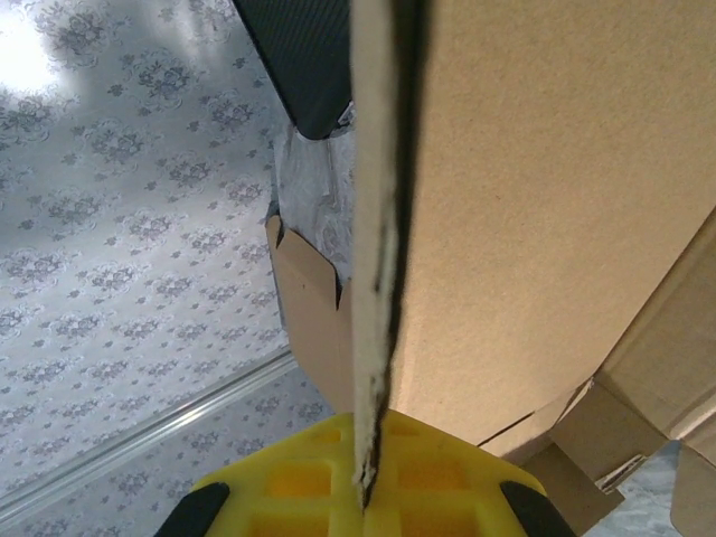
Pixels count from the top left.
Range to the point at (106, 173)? 469 mm
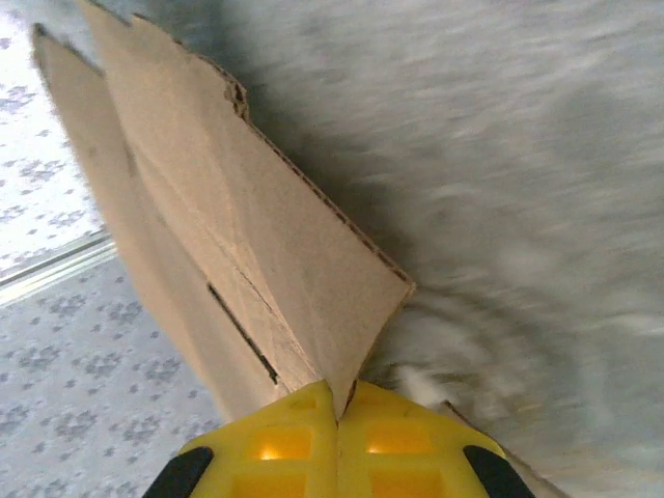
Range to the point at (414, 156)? 90 mm
